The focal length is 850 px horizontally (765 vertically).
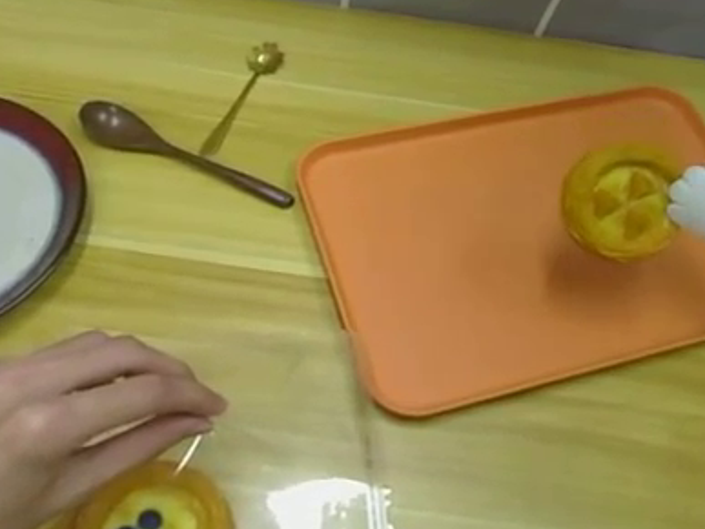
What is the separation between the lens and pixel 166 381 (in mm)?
357

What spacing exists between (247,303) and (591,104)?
0.932 ft

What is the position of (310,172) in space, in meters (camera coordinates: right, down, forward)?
(-0.027, -0.068, 0.561)

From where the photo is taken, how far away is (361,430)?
0.485 metres

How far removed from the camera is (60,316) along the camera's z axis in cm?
52.3

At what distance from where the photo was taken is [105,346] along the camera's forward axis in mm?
370

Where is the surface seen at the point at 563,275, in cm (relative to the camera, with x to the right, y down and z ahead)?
(13.0, 0.7, 52.1)

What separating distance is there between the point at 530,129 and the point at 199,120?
9.12 inches

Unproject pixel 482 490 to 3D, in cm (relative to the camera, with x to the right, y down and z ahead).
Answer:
(7.1, 13.3, 47.2)

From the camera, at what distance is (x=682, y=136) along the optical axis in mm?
575

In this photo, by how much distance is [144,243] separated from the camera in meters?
0.547

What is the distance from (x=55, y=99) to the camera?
0.584 m

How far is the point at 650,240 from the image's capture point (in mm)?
459

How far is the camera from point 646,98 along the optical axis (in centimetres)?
59.3
